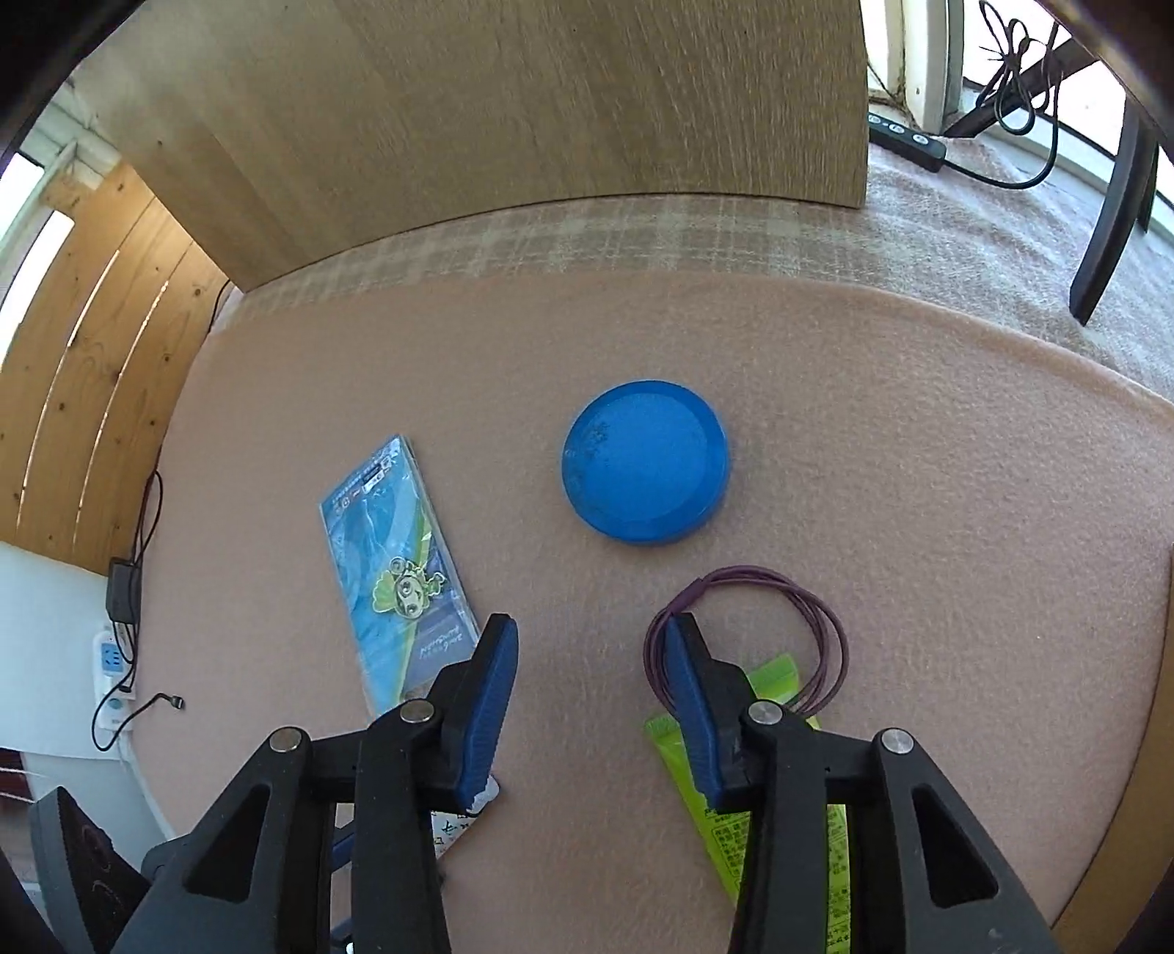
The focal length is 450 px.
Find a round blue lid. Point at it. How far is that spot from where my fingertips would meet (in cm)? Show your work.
Where the fingertips would meet: pixel (592, 634), depth ≈ 12.9 cm
Round blue lid: pixel (646, 455), depth ≈ 12.8 cm
Ahead = object depth − fingertip depth = 12.8 − 12.9 = -0.1 cm
Right of the fingertips ≈ 1.5 cm
Down from the fingertips ≈ -5.2 cm
Distance = √(ahead² + right² + down²) = √((-0.1)² + 1.5² + (-5.2)²) = 5.4 cm
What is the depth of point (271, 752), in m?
0.06
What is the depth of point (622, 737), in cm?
12.2
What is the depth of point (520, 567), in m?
0.15
